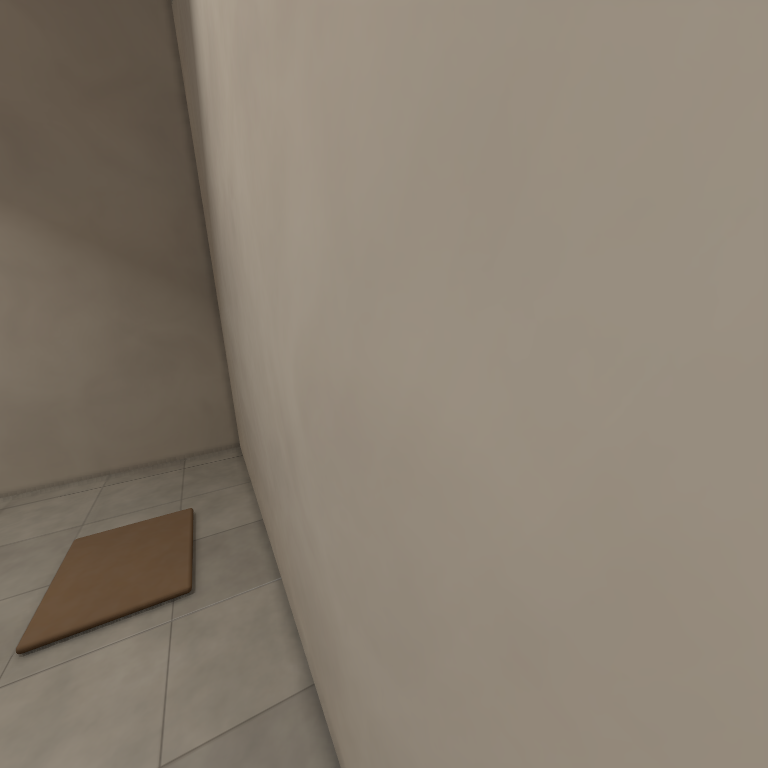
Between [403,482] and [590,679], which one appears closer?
[590,679]

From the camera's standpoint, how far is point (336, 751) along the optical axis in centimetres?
66.3

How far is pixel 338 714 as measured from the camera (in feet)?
1.929

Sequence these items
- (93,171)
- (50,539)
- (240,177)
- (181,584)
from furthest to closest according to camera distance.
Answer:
(93,171), (50,539), (181,584), (240,177)

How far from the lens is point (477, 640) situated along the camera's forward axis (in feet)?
0.624

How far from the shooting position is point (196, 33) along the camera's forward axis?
932 mm

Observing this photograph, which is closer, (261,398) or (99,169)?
(261,398)

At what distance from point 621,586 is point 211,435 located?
227.0 centimetres

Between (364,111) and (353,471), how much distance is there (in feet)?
0.905

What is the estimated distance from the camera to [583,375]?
114 millimetres

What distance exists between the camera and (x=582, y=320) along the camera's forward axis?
0.111 metres

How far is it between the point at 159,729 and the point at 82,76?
2.411 m

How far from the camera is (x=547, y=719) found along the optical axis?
5.98 inches

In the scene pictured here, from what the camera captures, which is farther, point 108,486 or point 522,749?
point 108,486

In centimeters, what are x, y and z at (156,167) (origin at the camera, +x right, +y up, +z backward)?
(-112.9, 107.4, -173.6)

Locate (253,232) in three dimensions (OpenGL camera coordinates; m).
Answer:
(-0.230, 0.267, -0.617)

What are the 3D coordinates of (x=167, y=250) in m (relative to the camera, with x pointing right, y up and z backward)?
(-1.125, 0.694, -1.819)

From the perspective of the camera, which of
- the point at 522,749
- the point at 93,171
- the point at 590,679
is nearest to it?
the point at 590,679

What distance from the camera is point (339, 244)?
0.279 metres

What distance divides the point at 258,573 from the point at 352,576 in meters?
0.920

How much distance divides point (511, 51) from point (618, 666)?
0.694ft

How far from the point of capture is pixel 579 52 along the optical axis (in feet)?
0.329

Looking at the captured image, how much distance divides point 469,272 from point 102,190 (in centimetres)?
221.5
